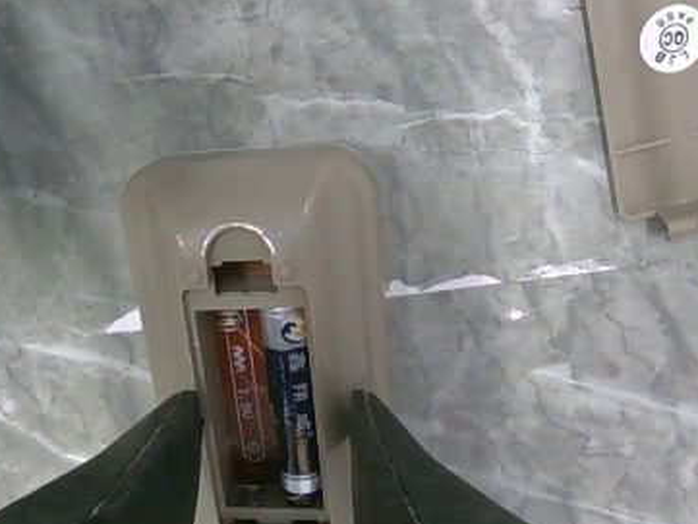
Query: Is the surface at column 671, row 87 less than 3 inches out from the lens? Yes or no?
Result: No.
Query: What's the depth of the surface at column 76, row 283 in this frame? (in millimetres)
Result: 167 millimetres.
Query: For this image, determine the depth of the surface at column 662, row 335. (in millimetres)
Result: 158 millimetres.
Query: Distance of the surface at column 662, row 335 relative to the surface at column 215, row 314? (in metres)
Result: 0.090 metres.
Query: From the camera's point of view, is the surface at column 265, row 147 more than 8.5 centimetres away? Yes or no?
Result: Yes.
